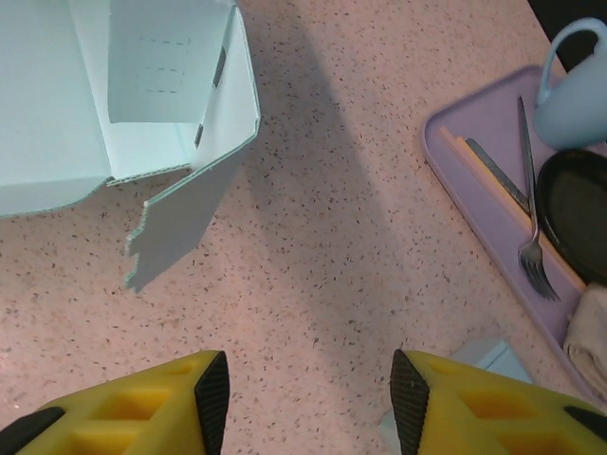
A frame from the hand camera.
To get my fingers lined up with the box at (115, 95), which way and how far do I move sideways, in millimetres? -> 72 mm to the left
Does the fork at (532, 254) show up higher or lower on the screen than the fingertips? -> higher
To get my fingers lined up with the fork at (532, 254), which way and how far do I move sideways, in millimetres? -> 209 mm to the right
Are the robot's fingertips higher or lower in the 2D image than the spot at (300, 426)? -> higher
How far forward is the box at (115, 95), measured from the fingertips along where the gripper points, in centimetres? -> 7.7 cm
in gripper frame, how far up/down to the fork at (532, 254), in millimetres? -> 98 mm down
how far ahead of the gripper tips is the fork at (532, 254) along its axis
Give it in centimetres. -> 23.0 cm
